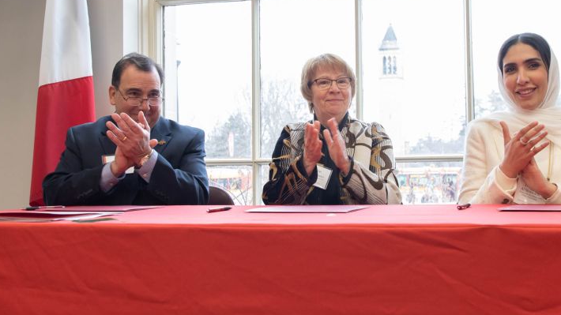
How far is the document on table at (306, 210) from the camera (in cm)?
124.0
